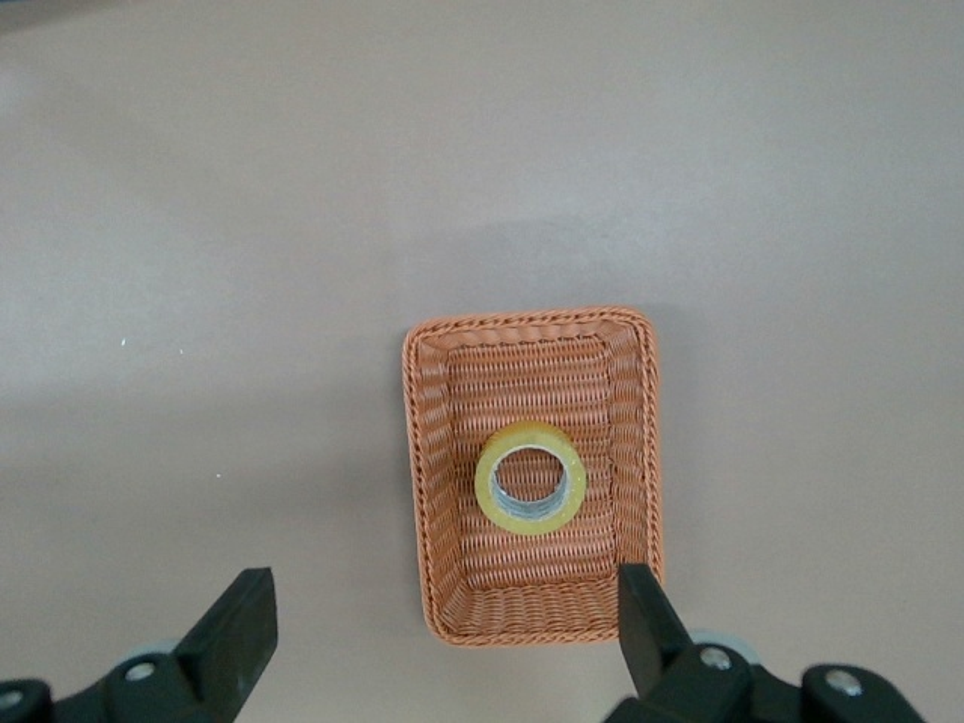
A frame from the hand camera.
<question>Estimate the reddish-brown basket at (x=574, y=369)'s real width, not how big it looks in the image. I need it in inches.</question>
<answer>Roughly 9.6 inches.</answer>
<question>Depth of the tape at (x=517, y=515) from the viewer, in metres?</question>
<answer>Roughly 0.609 metres.</answer>
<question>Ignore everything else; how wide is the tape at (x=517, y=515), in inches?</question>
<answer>Roughly 4.4 inches.</answer>
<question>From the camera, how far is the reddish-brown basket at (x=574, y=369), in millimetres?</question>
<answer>Roughly 616 millimetres.</answer>
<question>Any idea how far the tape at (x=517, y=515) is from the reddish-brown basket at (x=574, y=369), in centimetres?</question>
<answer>Roughly 16.4 centimetres.</answer>
